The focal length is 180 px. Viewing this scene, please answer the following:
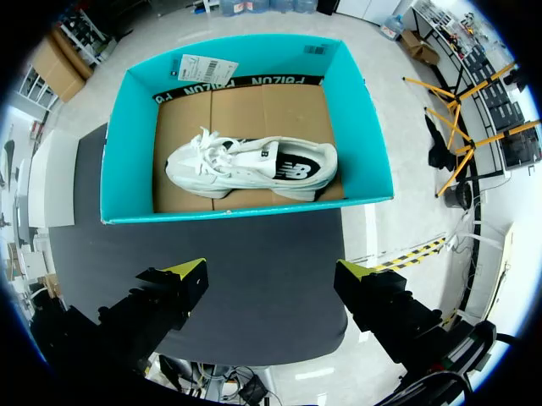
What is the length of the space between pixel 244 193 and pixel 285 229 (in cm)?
10.3

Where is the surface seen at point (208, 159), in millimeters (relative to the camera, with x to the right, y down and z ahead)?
(-91, -57, 241)

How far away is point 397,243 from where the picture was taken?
3.687ft

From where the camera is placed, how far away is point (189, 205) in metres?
0.322

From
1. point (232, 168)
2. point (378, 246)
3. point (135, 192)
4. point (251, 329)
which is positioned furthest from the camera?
point (378, 246)

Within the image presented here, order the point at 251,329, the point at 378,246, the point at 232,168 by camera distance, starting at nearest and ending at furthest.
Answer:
the point at 232,168, the point at 251,329, the point at 378,246

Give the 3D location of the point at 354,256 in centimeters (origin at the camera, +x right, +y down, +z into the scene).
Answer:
(56.6, 39.6, 110.6)

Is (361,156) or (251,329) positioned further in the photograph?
(251,329)

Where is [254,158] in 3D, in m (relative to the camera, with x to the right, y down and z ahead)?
(-0.024, -0.055, 0.234)

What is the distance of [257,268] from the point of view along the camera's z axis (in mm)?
326

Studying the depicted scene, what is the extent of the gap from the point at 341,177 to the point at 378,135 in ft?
0.467

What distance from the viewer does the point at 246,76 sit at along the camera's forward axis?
306mm

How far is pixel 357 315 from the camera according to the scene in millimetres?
67

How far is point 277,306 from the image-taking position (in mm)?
323

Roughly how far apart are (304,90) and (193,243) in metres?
0.403

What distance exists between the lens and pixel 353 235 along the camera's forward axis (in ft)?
3.657

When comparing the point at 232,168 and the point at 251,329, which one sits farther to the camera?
the point at 251,329

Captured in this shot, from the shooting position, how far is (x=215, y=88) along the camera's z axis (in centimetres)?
33.1

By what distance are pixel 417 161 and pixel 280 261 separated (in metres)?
1.589

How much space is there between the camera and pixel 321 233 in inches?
13.15

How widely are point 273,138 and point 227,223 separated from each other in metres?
0.181

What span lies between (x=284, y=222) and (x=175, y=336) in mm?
407

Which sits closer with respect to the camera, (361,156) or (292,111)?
(361,156)
